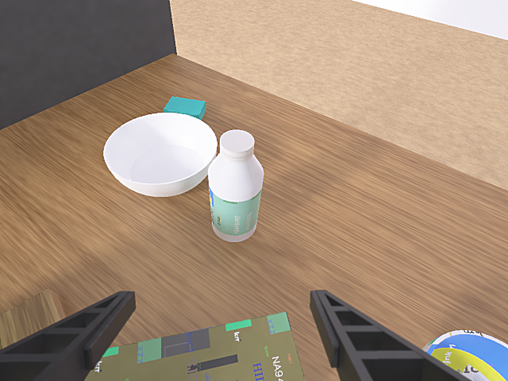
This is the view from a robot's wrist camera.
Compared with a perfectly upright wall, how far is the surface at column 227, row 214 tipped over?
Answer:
Around 0°
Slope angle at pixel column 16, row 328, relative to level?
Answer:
Around 0°
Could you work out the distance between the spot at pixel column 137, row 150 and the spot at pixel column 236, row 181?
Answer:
Around 211 mm
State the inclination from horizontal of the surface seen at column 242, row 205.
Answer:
Around 90°
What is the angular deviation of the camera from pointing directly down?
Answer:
Around 40°
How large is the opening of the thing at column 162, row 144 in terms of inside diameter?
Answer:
Around 134 mm
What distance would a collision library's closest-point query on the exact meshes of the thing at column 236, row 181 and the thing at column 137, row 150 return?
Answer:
Around 29 mm
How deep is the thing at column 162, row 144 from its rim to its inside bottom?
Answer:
Around 43 mm
